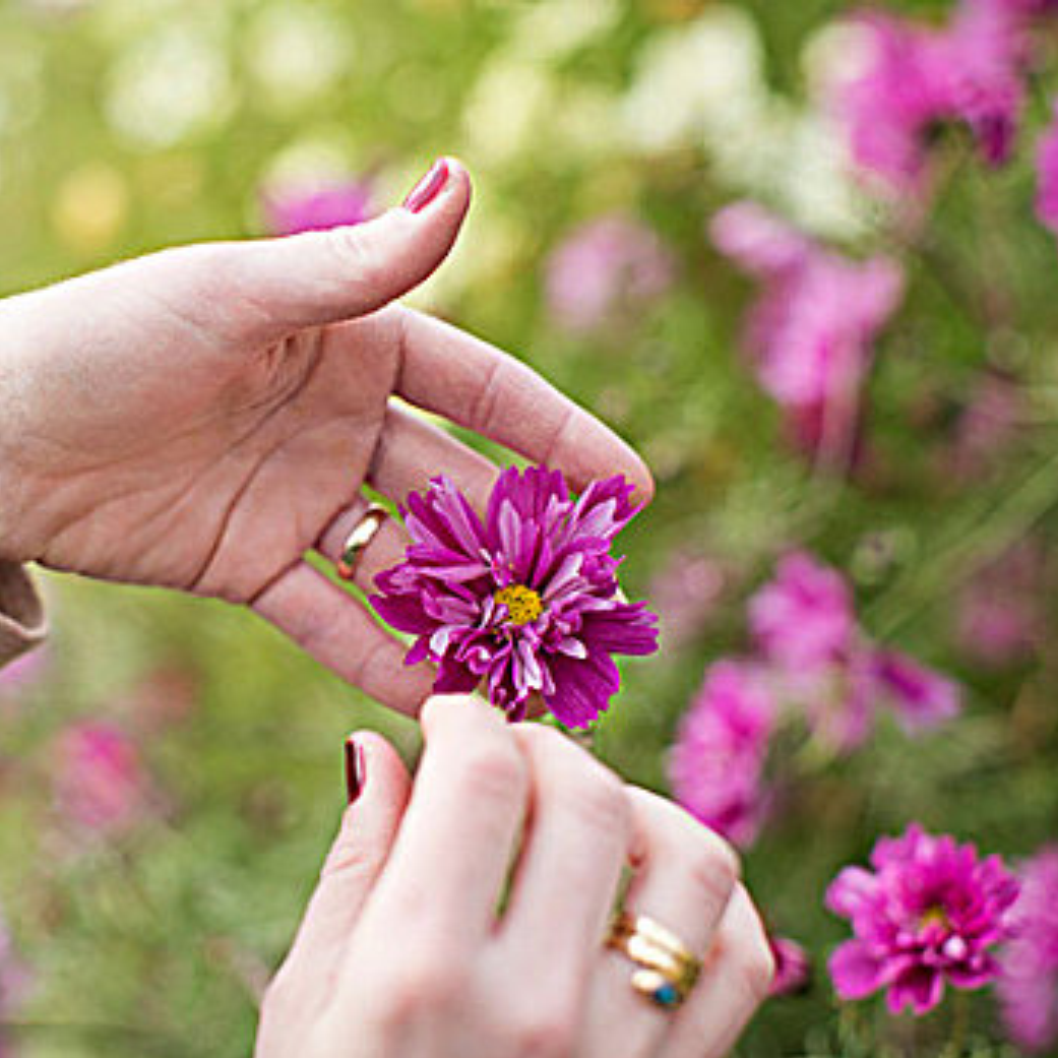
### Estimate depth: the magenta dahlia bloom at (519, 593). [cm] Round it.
That's 47 cm.

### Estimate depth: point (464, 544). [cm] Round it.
That's 47 cm.

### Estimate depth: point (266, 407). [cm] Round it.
That's 55 cm.

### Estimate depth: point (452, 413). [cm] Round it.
That's 54 cm.

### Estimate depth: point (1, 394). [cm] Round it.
That's 54 cm.

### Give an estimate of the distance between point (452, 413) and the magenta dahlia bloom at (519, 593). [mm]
Around 84 mm, point to point.

